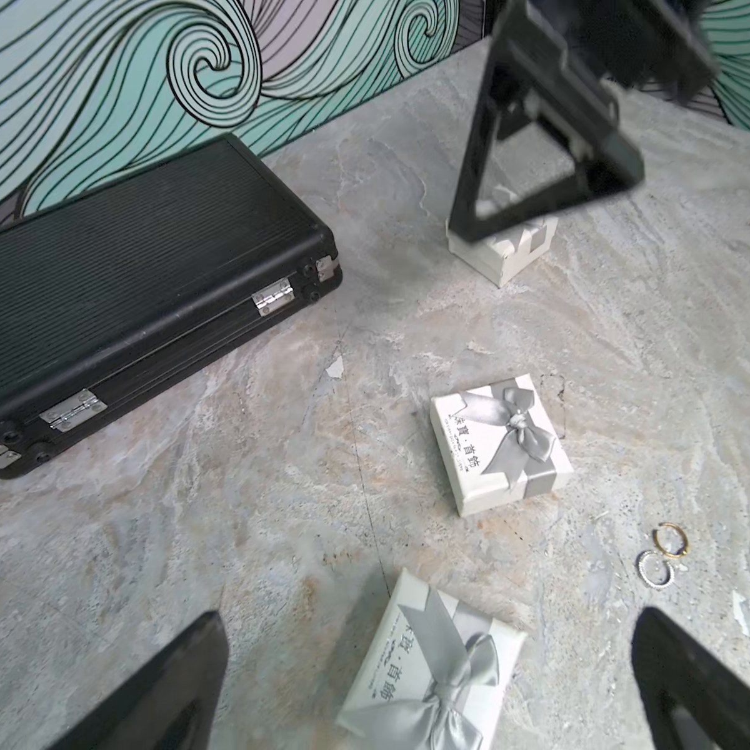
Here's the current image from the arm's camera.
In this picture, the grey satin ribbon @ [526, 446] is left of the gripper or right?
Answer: right
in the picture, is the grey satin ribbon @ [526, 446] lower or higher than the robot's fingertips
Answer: higher
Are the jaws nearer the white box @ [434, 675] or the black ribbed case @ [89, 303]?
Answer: white box
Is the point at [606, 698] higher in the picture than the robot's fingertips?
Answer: no
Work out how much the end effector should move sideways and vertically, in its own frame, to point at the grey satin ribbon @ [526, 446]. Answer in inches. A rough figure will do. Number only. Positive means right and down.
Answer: 2, 3
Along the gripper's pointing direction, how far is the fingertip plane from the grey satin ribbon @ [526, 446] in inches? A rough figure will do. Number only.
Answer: 6
